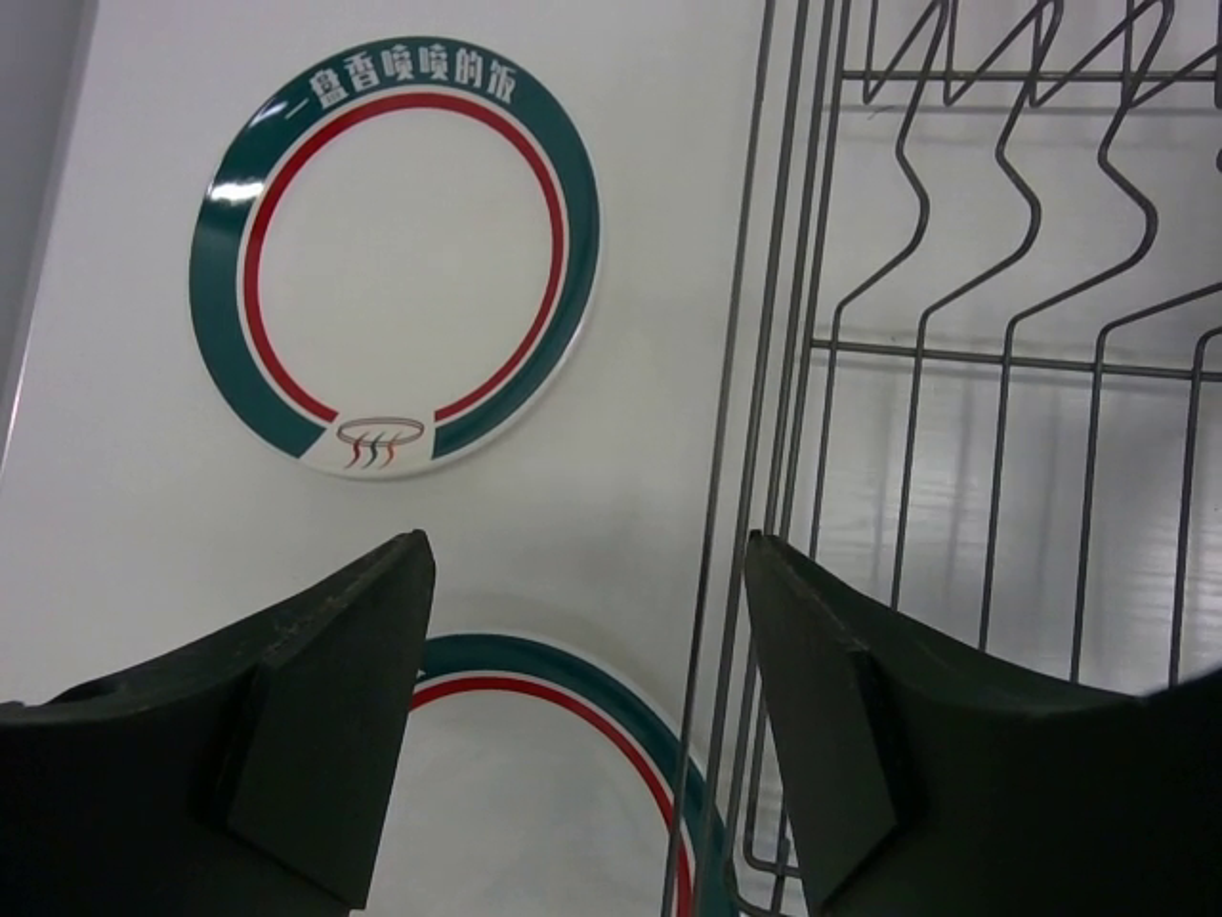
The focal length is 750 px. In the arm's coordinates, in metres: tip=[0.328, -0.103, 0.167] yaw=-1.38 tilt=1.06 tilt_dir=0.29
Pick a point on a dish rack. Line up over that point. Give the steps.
Dish rack: at (974, 409)
Spot straight below the gripper: (669, 572)
Offset right in the image ~ 0.121 m
Offset up in the image ~ 0.061 m
Image right, in the arm's axes = (cos(yaw), sin(yaw)) = (cos(-1.38), sin(-1.38)) = (0.190, -0.982)
Image up, in the arm's axes = (-sin(yaw), cos(yaw)) = (0.982, 0.190)
Move = offset right * image right + offset up * image up = 0.121 * (0.190, -0.982) + 0.061 * (0.982, 0.190) = (0.083, -0.107) m
Goal = tip + move = (0.328, -0.103) + (0.083, -0.107) = (0.411, -0.210) m
Distance to move = sqrt(0.083**2 + (-0.107)**2) = 0.135 m
Lined up before moving (within 0.02 m)? 0.135 >= 0.02, so no
